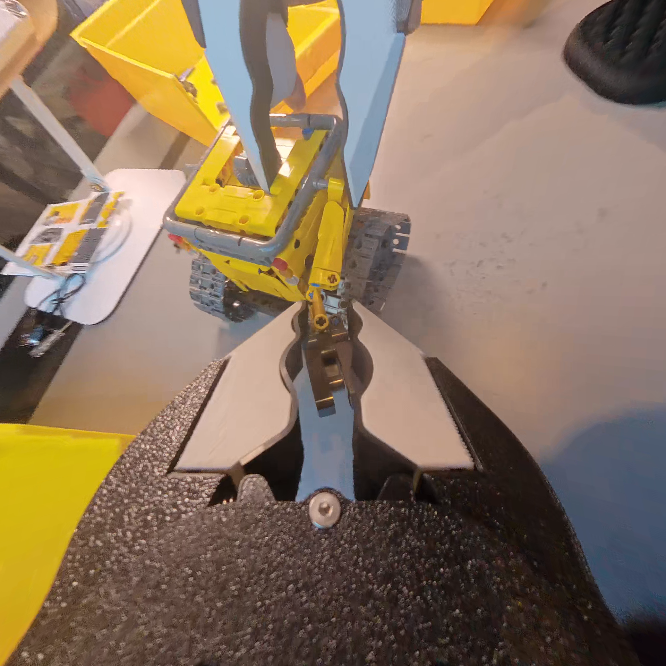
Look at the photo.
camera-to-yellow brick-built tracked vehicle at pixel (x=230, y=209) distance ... 15.1 cm
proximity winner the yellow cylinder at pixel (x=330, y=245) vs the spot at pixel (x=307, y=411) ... the yellow cylinder at pixel (x=330, y=245)
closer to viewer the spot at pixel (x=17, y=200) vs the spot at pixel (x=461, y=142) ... the spot at pixel (x=461, y=142)
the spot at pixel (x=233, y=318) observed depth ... 24.2 cm
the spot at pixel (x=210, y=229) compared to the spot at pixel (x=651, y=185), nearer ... the spot at pixel (x=210, y=229)
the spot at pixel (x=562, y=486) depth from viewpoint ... 16.7 cm
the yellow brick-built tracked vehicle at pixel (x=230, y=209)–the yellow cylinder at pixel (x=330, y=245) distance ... 5.9 cm
